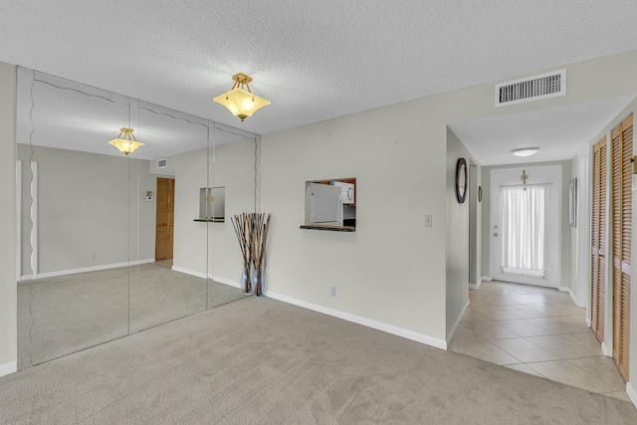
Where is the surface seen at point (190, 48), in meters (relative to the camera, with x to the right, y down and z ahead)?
(-0.87, -1.11, 1.91)

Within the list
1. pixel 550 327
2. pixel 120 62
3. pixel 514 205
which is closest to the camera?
pixel 120 62

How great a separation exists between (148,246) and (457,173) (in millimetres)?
3391

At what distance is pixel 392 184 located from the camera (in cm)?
291

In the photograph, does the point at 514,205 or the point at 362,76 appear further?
the point at 514,205

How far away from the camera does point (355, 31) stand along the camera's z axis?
1.73 m

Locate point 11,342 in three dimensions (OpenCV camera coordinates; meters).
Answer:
(-2.33, 0.99, 2.13)

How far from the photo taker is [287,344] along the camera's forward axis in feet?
8.54

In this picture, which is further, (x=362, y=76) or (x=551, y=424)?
(x=362, y=76)

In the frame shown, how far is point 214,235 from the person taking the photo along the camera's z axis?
375 cm

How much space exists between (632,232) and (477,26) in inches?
68.7

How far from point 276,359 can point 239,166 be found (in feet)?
8.35

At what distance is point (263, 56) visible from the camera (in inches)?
79.4

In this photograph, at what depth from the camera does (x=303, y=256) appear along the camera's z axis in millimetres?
3629

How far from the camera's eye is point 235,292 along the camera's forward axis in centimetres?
390

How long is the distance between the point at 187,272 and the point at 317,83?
2639mm

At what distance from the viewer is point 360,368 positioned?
224cm

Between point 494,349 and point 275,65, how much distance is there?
10.2 ft

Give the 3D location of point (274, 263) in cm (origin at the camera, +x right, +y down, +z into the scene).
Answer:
(-62, 71, 392)

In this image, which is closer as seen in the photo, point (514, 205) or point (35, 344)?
point (35, 344)

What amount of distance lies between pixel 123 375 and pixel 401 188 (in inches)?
111

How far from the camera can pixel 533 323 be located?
3.18 m

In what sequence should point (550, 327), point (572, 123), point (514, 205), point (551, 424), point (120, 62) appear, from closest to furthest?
point (551, 424), point (120, 62), point (572, 123), point (550, 327), point (514, 205)
